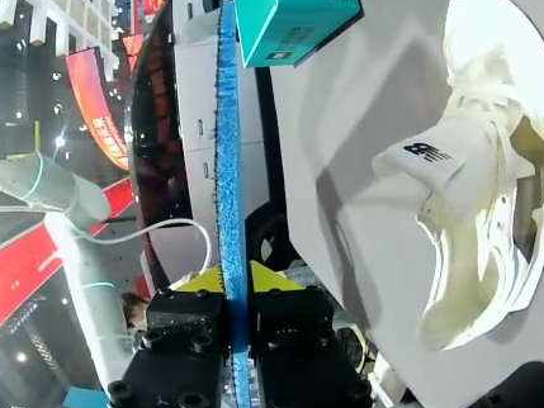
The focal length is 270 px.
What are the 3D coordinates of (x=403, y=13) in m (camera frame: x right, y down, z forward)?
(0.177, -0.227, 0.245)

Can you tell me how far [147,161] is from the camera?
8.089ft

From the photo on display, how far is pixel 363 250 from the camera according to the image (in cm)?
50.5

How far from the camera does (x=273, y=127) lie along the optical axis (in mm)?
2537

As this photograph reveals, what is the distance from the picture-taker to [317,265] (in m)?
0.784

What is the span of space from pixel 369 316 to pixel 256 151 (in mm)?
2231

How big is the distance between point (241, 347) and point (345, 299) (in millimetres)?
588

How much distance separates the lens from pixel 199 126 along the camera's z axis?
7.894 ft

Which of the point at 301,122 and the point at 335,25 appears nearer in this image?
the point at 335,25

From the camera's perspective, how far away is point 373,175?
42.8 cm

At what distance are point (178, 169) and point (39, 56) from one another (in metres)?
4.588

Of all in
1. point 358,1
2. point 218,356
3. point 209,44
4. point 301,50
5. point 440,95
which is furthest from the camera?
point 209,44

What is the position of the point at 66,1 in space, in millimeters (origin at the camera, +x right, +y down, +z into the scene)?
(-4555, -4436, 3379)

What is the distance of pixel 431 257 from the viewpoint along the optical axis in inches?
12.31

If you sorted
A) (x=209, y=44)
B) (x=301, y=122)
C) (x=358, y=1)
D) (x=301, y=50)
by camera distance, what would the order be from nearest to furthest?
1. (x=358, y=1)
2. (x=301, y=50)
3. (x=301, y=122)
4. (x=209, y=44)

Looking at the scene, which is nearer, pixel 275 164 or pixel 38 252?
pixel 275 164

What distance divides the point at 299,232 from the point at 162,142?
204.8 cm

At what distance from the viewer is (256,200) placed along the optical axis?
267.9cm

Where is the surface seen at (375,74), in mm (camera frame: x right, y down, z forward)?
(163, -188, 350)

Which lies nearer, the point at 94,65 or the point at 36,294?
the point at 36,294

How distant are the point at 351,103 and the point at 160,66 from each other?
2.456 meters

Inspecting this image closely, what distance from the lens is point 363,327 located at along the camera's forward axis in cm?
52.9

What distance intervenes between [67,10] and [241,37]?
651.3 cm
